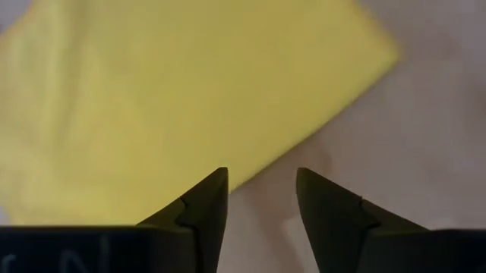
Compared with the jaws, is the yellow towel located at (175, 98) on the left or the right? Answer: left
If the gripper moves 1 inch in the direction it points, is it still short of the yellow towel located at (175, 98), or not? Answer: Yes
